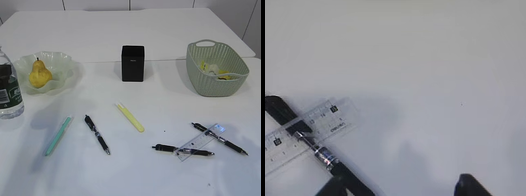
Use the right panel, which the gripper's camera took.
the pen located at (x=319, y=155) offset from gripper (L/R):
2.3 inches to the left
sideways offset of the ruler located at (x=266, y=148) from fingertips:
3.9 inches to the left
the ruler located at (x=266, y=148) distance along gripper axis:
5.0 inches
